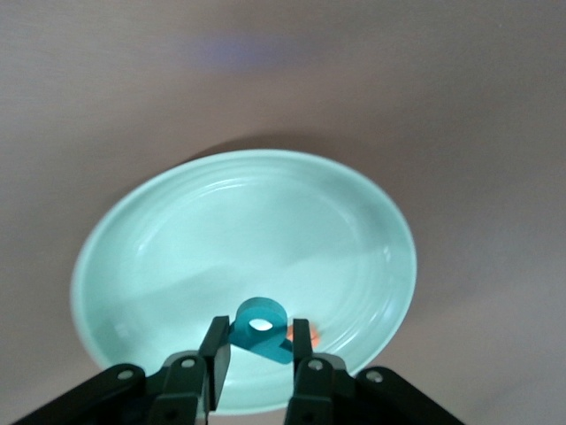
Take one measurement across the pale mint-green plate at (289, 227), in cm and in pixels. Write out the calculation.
Physical span ≈ 18.4 cm
Opposite edges: (77, 262), (415, 261)
Apparent span = √((415 - 77)² + (262 - 261)²) = 338 px
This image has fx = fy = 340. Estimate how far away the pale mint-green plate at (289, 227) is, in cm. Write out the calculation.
Depth = focal length · physical span / apparent span = 340 · 18.4 / 338 = 18.5 cm
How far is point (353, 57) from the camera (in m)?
0.167
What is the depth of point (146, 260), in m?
0.197
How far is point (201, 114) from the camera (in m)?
0.169
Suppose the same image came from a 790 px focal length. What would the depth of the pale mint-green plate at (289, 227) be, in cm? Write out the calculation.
Depth = focal length · physical span / apparent span = 790 · 18.4 / 338 = 43.0 cm
